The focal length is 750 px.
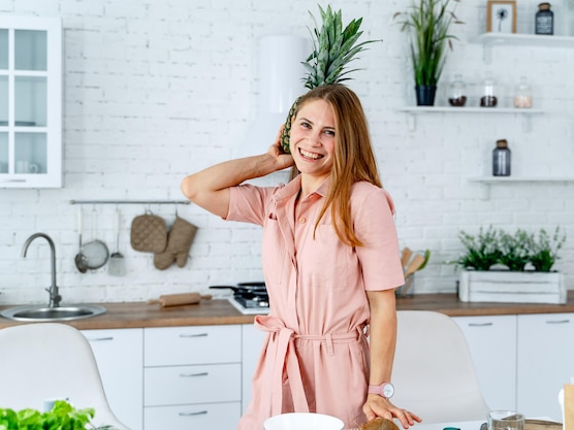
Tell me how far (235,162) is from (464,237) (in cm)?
251

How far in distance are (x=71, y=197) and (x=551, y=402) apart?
9.28ft

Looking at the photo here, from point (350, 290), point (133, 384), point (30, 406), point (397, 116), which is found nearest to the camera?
point (350, 290)

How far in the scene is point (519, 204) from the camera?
4.66m

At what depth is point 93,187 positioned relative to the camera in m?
4.12

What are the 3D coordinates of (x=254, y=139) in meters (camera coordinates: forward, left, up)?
(3.96, 0.17, 0.40)

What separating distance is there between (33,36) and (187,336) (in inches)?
65.9

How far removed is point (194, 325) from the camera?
362 centimetres

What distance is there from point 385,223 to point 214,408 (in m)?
1.90

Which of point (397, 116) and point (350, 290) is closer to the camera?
point (350, 290)

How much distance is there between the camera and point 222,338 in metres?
3.66

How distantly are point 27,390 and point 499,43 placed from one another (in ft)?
11.1

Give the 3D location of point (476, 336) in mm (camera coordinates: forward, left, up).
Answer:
(3921, -989, -636)

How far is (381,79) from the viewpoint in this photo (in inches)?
175

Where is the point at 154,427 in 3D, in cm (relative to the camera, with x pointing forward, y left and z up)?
(360, 64, -102)

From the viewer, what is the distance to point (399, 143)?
14.8 ft

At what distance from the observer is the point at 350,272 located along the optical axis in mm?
2140

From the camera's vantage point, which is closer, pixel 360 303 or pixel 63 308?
pixel 360 303

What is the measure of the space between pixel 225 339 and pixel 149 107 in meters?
1.39

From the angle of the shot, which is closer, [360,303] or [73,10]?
[360,303]

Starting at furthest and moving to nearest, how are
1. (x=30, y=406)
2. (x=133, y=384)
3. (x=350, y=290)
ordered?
(x=133, y=384) → (x=30, y=406) → (x=350, y=290)

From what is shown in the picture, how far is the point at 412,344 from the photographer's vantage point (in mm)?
2837

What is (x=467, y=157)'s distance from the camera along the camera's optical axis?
459 cm
